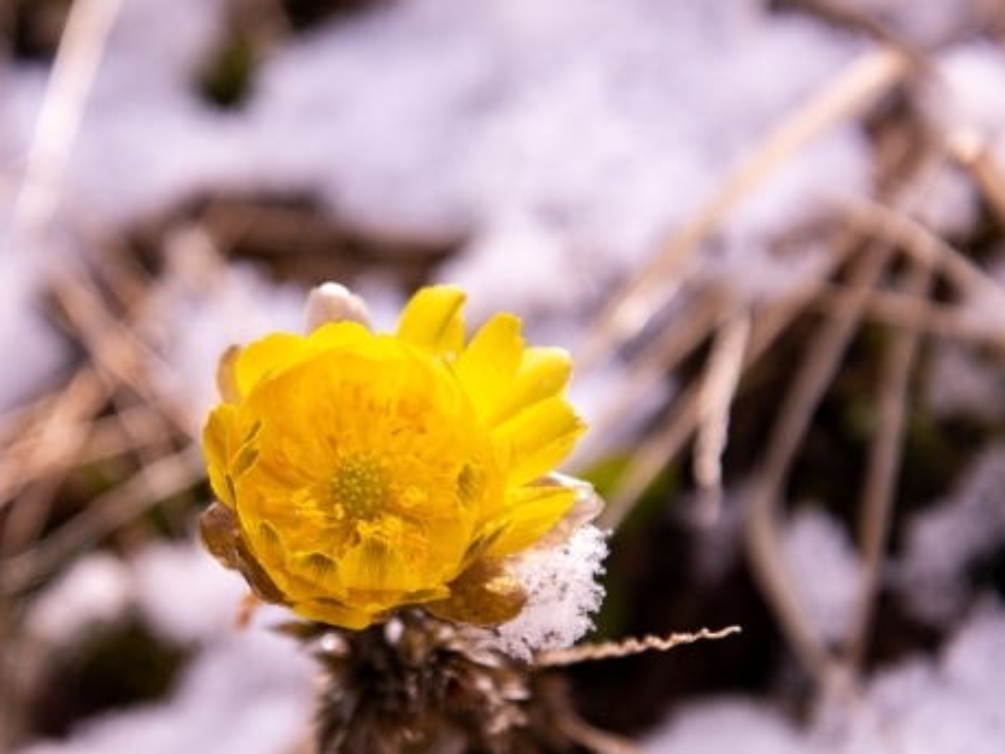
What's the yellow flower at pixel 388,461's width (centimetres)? 2.9
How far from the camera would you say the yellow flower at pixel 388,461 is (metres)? 0.138
